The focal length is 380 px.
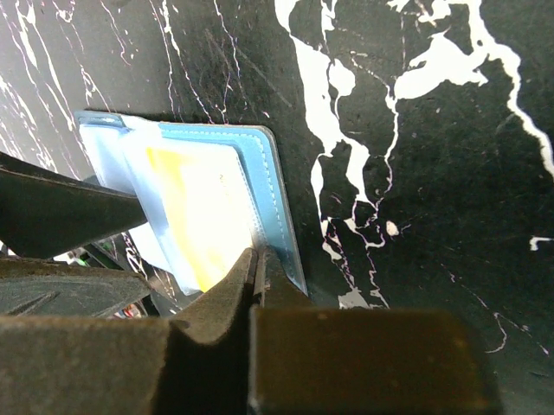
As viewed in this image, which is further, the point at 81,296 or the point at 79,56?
the point at 79,56

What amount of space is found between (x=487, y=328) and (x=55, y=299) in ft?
0.504

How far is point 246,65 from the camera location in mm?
113

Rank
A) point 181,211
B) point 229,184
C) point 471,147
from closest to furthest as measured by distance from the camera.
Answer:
point 471,147, point 229,184, point 181,211

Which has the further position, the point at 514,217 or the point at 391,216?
the point at 391,216

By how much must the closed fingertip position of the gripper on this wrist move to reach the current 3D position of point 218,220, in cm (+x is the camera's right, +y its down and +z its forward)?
(-1.7, -1.4, 0.9)

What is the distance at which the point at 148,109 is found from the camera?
0.165m

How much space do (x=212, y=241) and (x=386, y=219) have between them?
8.9 cm

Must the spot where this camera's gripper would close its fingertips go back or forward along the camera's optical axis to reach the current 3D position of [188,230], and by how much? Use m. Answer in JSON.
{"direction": "forward", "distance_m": 0.031}

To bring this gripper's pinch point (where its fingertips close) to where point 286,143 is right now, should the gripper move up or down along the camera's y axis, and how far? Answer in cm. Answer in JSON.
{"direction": "up", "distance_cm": 3.9}

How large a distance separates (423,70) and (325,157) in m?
0.038

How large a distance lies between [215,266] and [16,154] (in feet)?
1.213

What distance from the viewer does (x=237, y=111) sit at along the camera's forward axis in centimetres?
12.6

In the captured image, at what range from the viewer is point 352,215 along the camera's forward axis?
0.374 ft

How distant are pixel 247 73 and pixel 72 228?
0.141m

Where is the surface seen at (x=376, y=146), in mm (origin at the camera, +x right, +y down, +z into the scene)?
(26, -16, 96)

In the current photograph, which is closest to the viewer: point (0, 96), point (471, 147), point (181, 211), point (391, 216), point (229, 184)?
point (471, 147)

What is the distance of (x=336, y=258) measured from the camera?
12.9 cm

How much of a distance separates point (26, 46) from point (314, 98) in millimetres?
218

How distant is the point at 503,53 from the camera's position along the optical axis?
0.223 ft

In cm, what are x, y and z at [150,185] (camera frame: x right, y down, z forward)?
(-6.3, -1.1, 18.5)

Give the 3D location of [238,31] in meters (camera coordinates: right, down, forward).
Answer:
(-0.011, -0.051, 0.108)

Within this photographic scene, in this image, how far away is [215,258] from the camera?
176 mm

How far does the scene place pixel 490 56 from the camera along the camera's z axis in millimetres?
69

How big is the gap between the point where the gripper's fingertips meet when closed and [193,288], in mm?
85

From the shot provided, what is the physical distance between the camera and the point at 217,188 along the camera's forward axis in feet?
0.483

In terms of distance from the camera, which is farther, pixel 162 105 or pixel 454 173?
pixel 162 105
